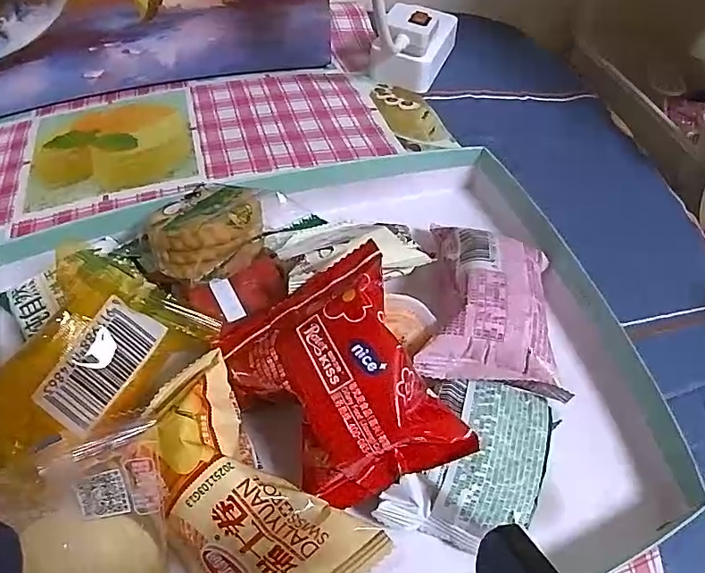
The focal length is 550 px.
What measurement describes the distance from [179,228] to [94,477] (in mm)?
105

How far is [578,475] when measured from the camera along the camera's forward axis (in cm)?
22.1

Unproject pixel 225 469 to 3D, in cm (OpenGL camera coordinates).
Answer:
(-4.0, -5.8, -16.4)

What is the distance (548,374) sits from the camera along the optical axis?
0.689 feet

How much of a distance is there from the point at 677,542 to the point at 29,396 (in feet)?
0.931

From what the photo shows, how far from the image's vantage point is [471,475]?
0.611ft

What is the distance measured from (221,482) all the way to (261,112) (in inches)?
10.90

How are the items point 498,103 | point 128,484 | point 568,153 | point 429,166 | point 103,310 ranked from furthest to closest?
1. point 498,103
2. point 568,153
3. point 429,166
4. point 103,310
5. point 128,484

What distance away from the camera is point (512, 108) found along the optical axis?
41.2 centimetres

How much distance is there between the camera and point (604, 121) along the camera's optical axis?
427mm

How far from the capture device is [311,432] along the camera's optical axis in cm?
18.7

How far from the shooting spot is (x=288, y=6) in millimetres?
380

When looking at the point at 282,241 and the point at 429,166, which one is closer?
the point at 282,241

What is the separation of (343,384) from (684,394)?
0.689 ft

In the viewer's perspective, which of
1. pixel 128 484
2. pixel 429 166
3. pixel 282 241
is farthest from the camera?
pixel 429 166

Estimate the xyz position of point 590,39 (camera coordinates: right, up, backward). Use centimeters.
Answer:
(27.2, 27.6, -52.6)

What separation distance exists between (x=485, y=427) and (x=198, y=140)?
0.832 feet

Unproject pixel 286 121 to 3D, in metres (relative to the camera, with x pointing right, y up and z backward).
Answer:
(-0.041, 0.113, -0.363)

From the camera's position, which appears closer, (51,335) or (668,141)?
(51,335)

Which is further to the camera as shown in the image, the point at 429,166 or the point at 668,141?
the point at 668,141

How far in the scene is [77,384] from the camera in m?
0.166

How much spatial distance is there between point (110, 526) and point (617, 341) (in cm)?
23.1

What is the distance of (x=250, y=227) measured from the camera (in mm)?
215
